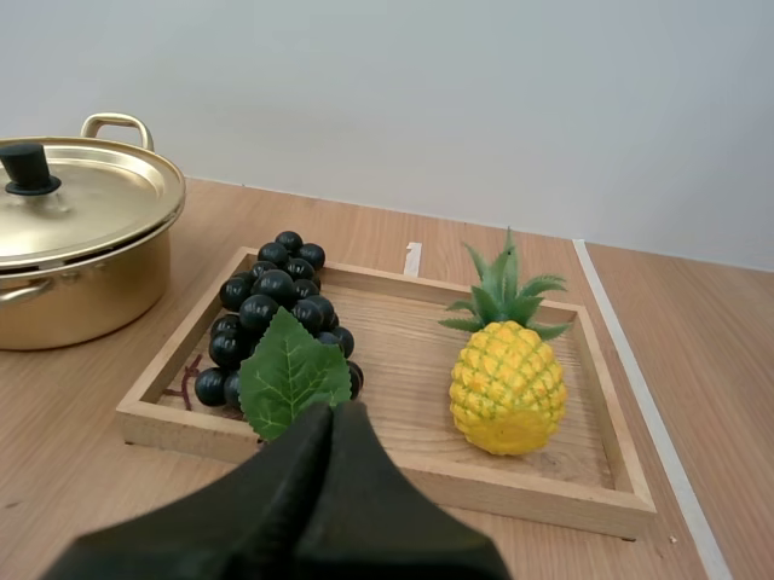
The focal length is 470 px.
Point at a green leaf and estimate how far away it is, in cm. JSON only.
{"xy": [292, 369], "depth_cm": 22.3}
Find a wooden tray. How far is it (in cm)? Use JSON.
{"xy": [584, 483], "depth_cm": 24.2}
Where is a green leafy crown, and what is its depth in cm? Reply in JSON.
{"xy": [498, 301], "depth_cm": 27.9}
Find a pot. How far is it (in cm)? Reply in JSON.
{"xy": [87, 220], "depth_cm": 26.7}
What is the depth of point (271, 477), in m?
0.072
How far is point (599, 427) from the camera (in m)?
0.272
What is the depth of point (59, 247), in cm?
24.6
